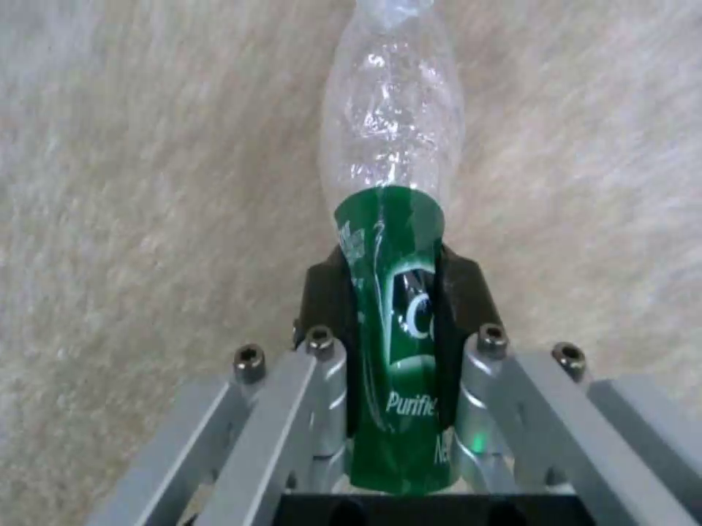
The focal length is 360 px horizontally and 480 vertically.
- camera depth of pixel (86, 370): 148 mm
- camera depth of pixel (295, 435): 66 mm
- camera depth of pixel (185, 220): 165 mm
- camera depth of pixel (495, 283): 180 mm
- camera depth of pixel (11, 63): 163 mm
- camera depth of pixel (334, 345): 89 mm
